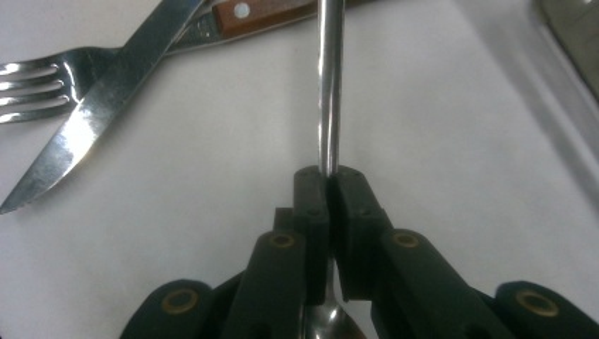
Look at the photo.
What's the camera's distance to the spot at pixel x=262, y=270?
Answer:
Depth: 2.4 inches.
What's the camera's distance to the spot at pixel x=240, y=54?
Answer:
Depth: 4.8 inches.
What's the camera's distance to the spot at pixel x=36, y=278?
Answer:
Depth: 4.7 inches.
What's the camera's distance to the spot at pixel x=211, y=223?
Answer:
Depth: 4.7 inches.
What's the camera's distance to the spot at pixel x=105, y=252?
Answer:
Depth: 4.7 inches.
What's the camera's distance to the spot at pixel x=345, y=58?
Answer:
Depth: 4.8 inches.
